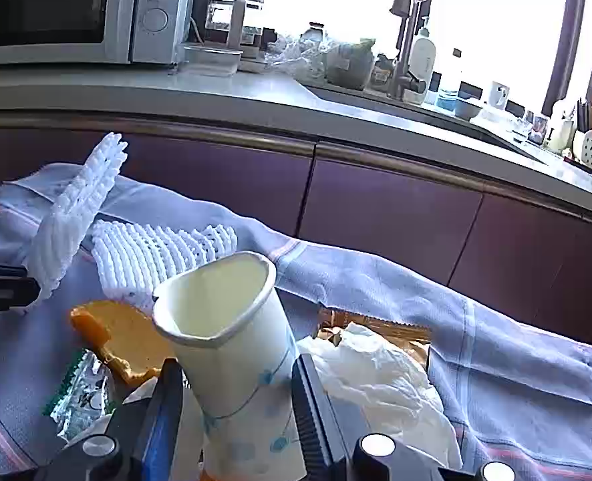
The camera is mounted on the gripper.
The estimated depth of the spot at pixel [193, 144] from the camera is 23.1in.
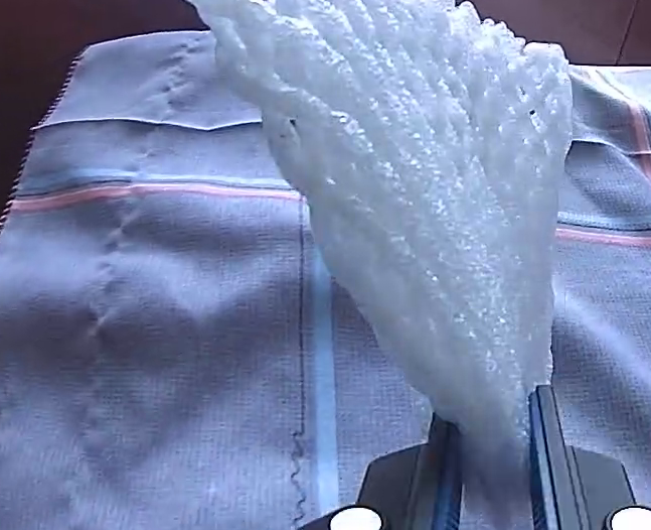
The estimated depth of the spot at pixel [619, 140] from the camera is 11.0in.
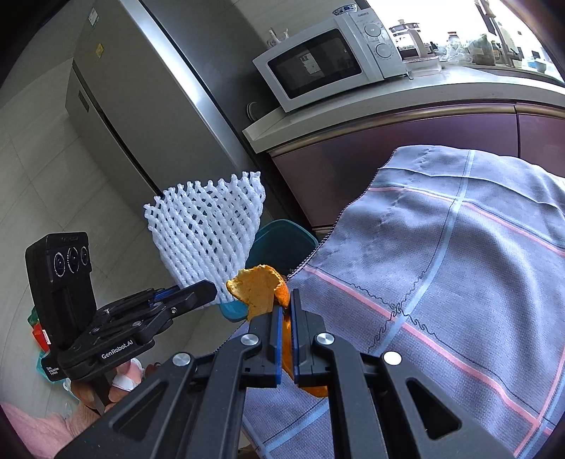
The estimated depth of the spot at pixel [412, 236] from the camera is 7.3in.
